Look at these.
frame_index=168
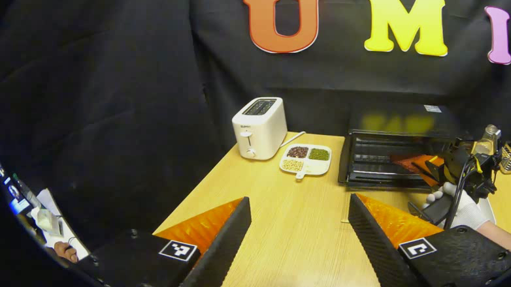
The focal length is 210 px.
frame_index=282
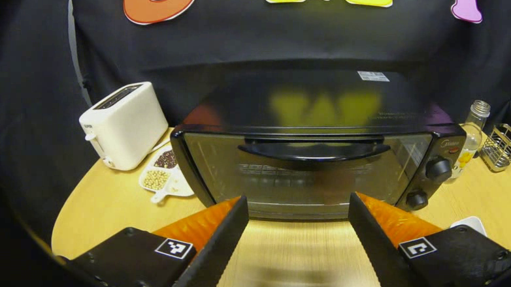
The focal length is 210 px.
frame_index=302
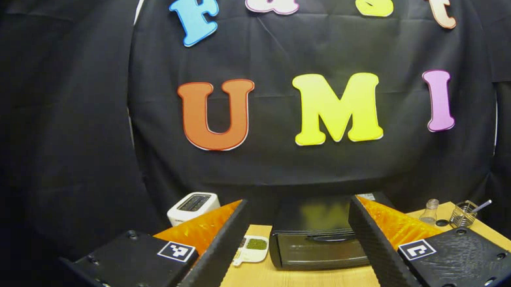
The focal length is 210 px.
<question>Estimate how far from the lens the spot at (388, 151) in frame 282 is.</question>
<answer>16.6 centimeters.</answer>
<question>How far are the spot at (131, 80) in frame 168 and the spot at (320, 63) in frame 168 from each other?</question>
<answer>67.5 centimeters.</answer>
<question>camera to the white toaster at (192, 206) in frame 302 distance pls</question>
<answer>60.8 centimeters.</answer>
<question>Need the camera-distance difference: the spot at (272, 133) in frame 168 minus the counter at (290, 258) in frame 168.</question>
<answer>26.0 centimeters.</answer>
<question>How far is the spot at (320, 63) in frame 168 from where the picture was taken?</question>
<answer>65.8 centimeters.</answer>
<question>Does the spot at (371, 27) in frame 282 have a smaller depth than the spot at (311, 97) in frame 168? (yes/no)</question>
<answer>Yes.</answer>
